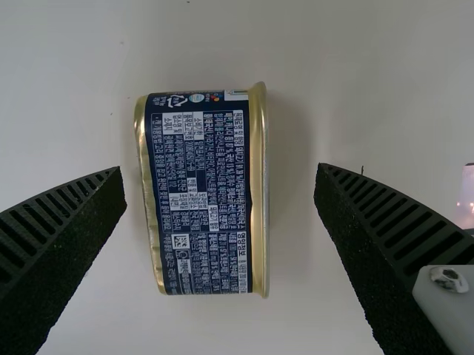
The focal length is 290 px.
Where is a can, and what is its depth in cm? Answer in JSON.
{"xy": [203, 140], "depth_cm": 11.2}
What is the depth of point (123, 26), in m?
0.144
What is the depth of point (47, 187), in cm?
16.3
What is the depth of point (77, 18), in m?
0.141
